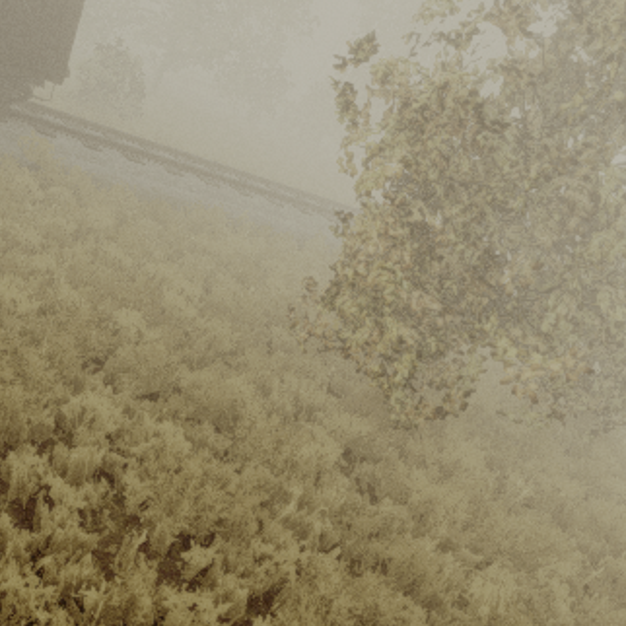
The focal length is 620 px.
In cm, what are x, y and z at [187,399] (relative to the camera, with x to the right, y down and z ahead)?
(-140, 97, 668)

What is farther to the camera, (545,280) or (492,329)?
(545,280)

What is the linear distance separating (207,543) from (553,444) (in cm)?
694

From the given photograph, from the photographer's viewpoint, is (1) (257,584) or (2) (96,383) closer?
(1) (257,584)

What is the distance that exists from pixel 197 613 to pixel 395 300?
4306mm

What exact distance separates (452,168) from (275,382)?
3.26m

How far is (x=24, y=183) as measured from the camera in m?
9.74

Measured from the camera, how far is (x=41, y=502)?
4.32 metres

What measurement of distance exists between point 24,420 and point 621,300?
769 cm

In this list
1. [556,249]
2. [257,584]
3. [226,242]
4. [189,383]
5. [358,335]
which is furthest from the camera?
[226,242]

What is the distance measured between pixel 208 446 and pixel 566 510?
504cm

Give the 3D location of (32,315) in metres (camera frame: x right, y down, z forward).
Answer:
(-3.16, 0.04, 6.62)

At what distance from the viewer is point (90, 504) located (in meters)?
4.77

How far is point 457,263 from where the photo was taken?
795cm

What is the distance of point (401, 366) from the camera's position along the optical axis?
7.16m

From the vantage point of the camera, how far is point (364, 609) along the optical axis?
4.96m

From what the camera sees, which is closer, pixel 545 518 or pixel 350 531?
pixel 350 531

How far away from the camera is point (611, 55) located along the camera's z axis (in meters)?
7.24

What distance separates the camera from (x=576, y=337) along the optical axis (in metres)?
8.87

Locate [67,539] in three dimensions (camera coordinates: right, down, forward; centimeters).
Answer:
(-179, 165, 422)

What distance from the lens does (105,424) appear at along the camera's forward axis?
211 inches

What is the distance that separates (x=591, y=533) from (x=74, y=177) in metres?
9.86

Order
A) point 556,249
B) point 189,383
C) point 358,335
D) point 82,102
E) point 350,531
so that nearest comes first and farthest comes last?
1. point 350,531
2. point 189,383
3. point 358,335
4. point 556,249
5. point 82,102
